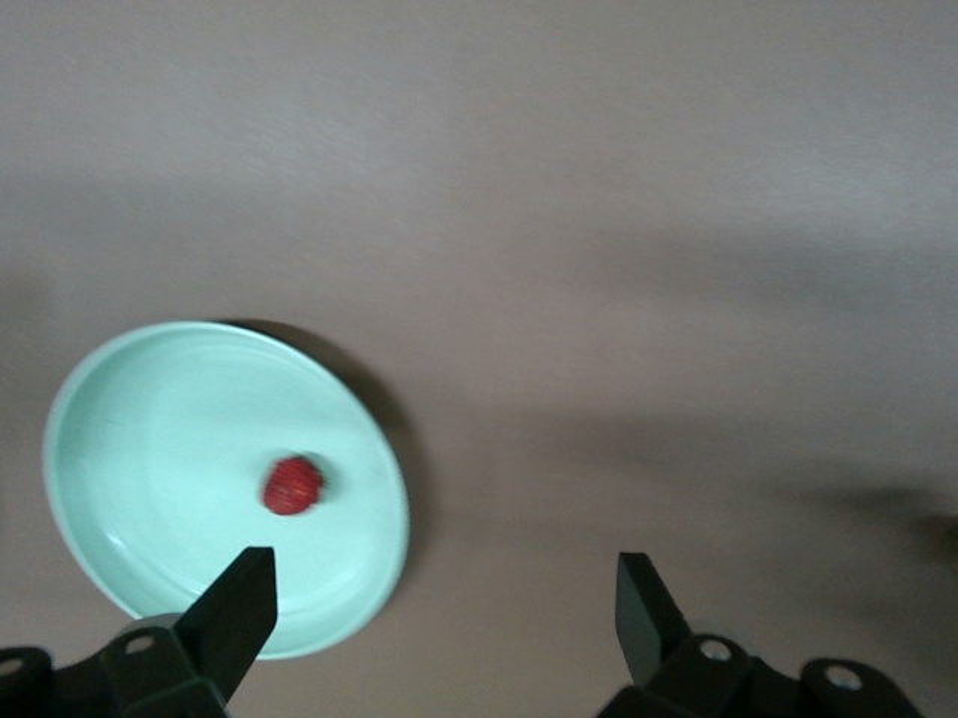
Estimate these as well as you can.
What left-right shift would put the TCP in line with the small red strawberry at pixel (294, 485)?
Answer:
Left 0.088 meters
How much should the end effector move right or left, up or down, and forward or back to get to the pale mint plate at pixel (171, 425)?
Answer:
Left 0.164 meters, up 0.015 meters, forward 0.159 meters
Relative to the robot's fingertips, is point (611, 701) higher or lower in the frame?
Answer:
Lower
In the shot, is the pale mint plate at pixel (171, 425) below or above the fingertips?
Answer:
Above
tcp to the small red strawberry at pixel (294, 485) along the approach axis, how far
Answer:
0.134 meters
